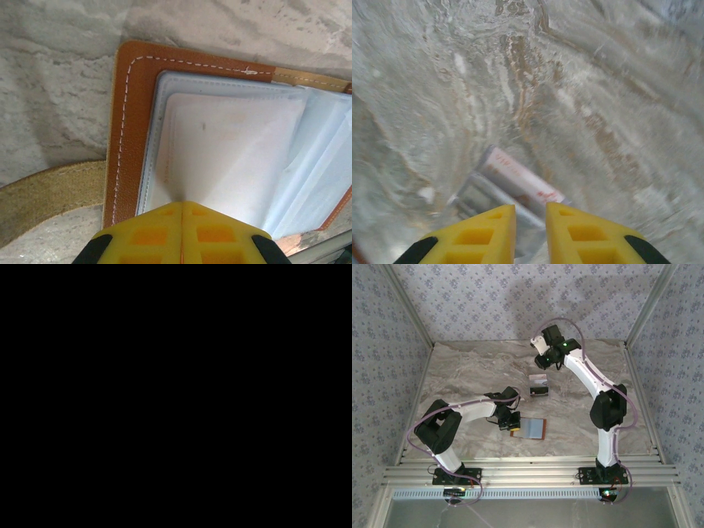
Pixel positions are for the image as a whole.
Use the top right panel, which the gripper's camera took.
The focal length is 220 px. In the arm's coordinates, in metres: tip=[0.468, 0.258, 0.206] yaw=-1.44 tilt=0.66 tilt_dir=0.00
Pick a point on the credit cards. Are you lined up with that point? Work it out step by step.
Credit cards: at (517, 179)
Where the gripper would land if lowered vertically: (517, 192)
Error right in the picture ≈ -0.001 m
Error up in the picture ≈ 0.014 m
Picture right, in the arm's axes = (cos(yaw), sin(yaw)) = (cos(-1.44), sin(-1.44)) = (0.130, -0.991)
Picture up, in the arm's axes = (-sin(yaw), cos(yaw)) = (0.991, 0.130)
Move = error right * picture right + error up * picture up = -0.001 * (0.130, -0.991) + 0.014 * (0.991, 0.130) = (0.014, 0.003) m
Target = tip + move = (0.468, 0.258) + (0.014, 0.003) = (0.482, 0.261) m
Length of the move = sqrt(0.014^2 + 0.003^2) = 0.014 m
Lined up (within 0.02 m)? 0.014 < 0.02, so yes
